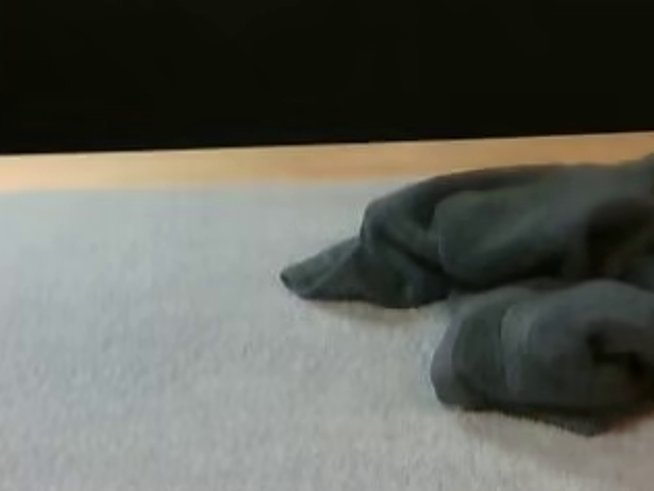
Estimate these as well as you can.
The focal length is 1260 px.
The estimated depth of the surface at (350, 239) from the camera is 31.1 inches.
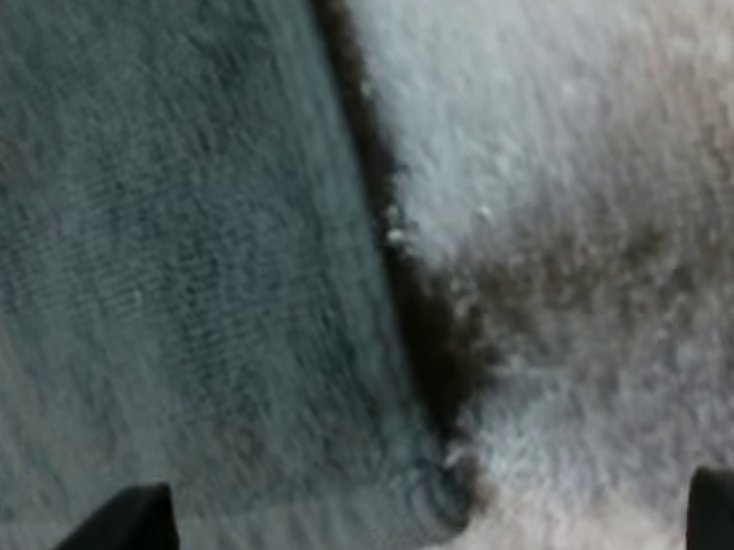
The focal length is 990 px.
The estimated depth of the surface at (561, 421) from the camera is 5.4 inches.
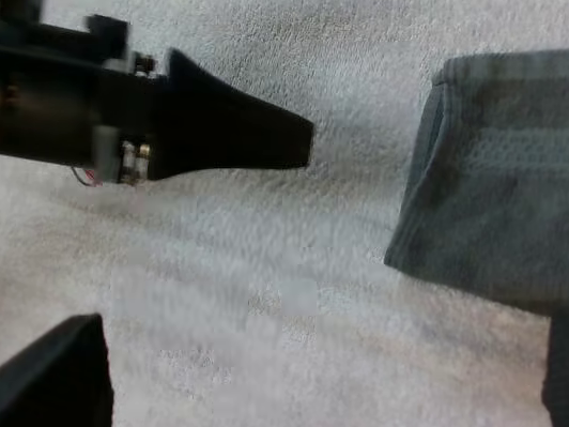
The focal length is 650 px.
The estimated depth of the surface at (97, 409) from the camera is 3.9 inches.
